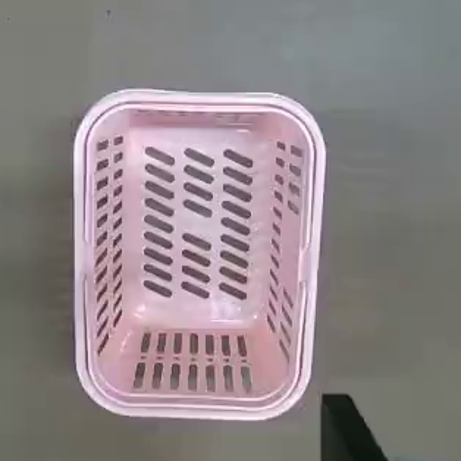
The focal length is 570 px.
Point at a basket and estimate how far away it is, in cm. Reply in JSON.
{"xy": [198, 187], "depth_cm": 60.4}
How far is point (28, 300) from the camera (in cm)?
63.1
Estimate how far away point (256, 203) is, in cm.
60.6
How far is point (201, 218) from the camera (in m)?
0.610
